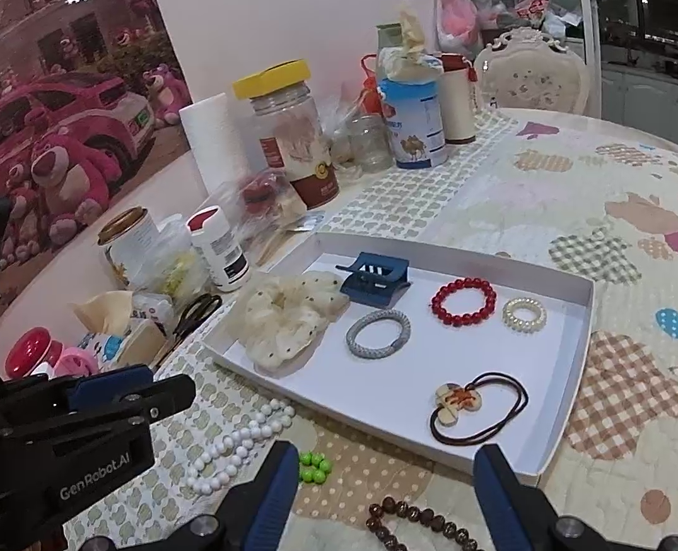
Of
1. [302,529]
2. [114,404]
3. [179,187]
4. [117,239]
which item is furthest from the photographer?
[179,187]

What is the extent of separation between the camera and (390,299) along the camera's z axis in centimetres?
38.0

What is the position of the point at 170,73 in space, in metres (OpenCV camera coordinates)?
(-0.281, -0.346, 0.536)

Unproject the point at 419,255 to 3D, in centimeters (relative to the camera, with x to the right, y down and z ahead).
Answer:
(8.8, -2.3, 42.1)

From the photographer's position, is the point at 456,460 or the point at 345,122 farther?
the point at 345,122

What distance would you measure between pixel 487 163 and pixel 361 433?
545 mm

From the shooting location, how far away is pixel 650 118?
219.4 centimetres

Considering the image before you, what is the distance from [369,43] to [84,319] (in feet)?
3.160

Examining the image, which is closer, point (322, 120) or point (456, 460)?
point (456, 460)

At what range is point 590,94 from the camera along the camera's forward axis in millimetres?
1257

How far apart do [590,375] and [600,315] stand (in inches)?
3.02

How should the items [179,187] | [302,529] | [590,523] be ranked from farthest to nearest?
[179,187] > [302,529] > [590,523]

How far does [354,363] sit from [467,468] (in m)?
0.145

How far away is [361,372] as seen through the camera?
1.076ft

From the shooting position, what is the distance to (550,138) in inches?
27.97

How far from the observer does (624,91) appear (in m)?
2.225

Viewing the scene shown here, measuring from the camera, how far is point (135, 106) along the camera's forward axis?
0.499 metres

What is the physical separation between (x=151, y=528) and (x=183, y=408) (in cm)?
17.6

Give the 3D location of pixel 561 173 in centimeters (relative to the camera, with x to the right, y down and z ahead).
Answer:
(36.5, -19.1, 56.2)

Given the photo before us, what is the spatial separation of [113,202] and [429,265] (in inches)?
17.99

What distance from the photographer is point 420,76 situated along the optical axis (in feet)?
1.864

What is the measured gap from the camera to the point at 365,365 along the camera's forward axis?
13.14 inches

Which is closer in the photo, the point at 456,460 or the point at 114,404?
the point at 114,404
